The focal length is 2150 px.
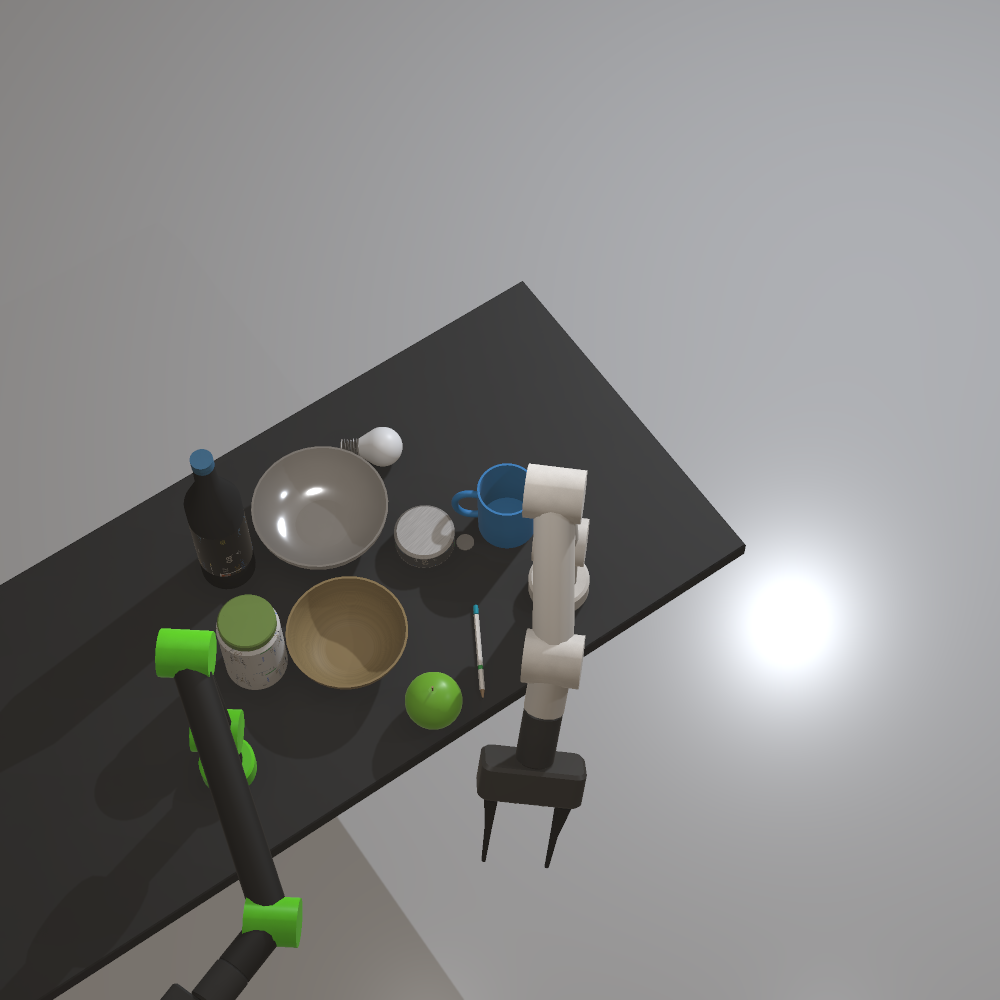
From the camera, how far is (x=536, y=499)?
2.531m

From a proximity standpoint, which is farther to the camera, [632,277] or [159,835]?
[632,277]

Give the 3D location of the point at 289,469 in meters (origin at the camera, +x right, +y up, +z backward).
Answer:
(-0.298, 0.043, -3.054)

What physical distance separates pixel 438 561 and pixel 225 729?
0.602 metres

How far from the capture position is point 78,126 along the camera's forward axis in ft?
14.078

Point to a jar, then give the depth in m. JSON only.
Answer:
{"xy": [251, 642], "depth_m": 2.814}

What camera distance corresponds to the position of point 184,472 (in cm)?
391.3

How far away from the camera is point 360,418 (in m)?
3.134

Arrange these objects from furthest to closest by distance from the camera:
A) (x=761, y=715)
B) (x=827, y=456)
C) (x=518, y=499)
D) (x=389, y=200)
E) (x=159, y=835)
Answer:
(x=389, y=200)
(x=827, y=456)
(x=761, y=715)
(x=518, y=499)
(x=159, y=835)

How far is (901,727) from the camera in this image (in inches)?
144.37

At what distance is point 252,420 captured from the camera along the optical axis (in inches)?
156.08

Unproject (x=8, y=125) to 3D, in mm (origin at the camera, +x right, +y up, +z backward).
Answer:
(-980, 746, -4293)

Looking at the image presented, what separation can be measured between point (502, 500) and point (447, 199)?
1.284 m

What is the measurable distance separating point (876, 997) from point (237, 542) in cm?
132.5

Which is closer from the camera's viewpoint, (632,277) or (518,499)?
(518,499)

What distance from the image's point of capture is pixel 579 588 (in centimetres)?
296.2

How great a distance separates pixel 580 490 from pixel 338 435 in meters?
0.684

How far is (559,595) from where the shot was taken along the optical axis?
2545mm

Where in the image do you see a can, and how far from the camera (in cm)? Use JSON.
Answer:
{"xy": [424, 536], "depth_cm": 300.1}
